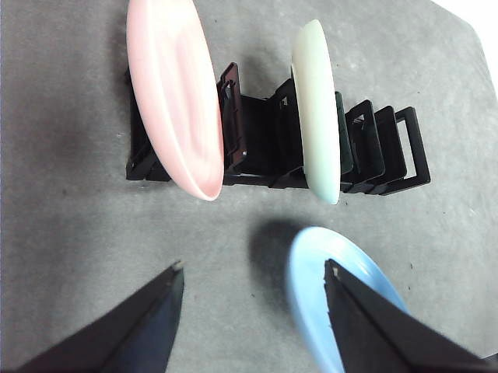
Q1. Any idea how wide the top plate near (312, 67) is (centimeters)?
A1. 3.3 centimeters

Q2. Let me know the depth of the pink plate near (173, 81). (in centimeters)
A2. 30.3 centimeters

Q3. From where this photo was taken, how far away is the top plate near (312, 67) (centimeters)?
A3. 31.7 centimeters

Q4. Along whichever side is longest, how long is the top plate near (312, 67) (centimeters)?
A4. 17.6 centimeters

